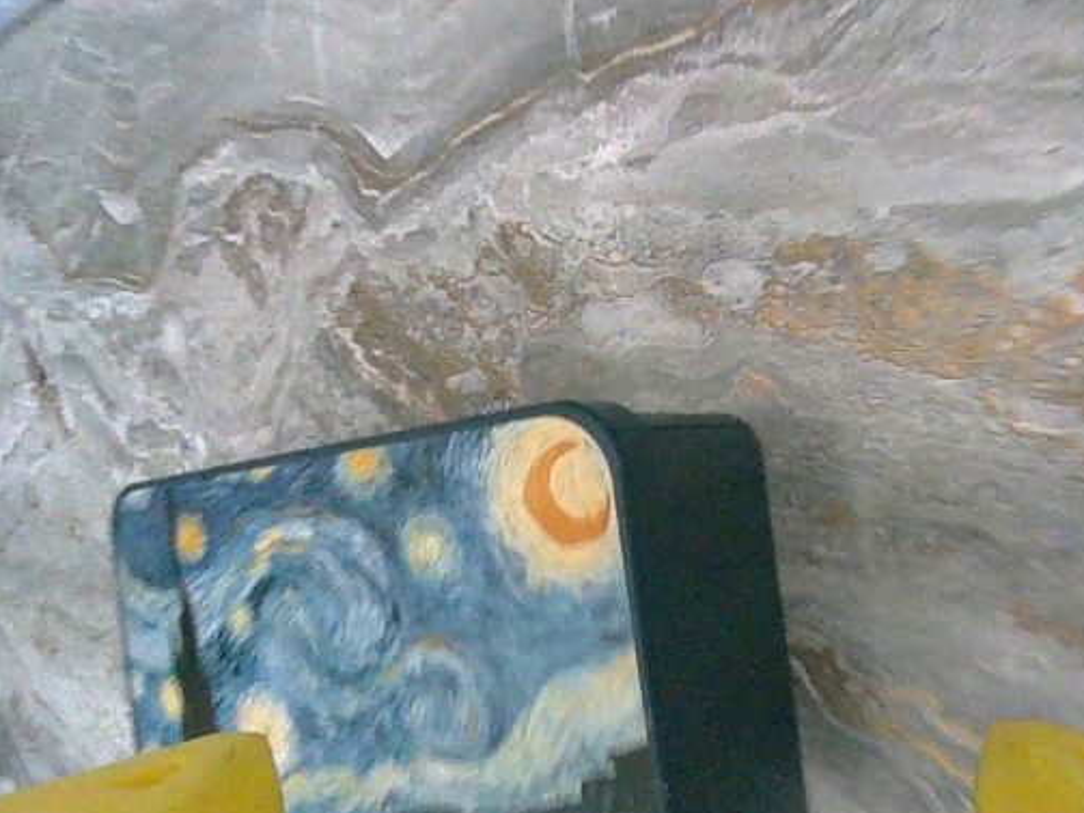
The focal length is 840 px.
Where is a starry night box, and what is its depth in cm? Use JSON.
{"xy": [442, 663], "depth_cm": 17.7}
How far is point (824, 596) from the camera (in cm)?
21.1
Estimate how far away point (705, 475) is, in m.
0.18
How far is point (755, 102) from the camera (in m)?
0.21
